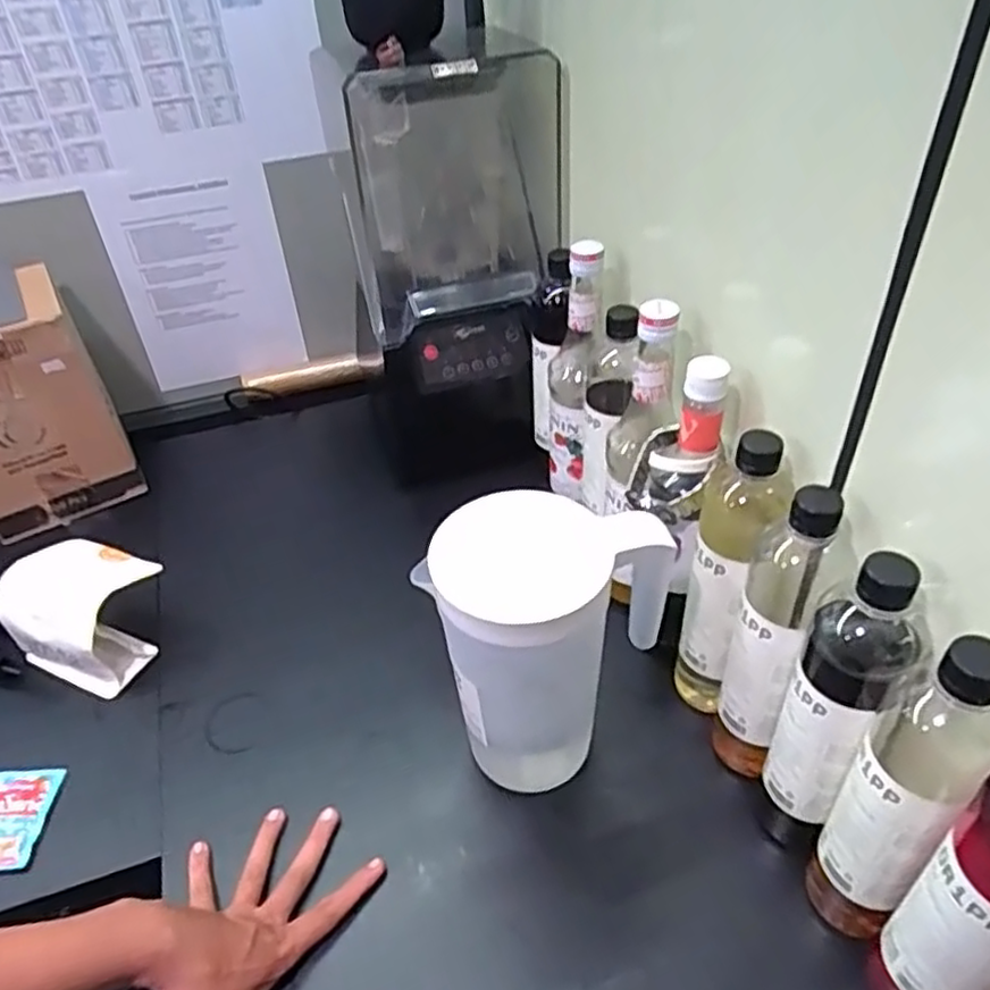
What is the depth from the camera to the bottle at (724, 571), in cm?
62.0
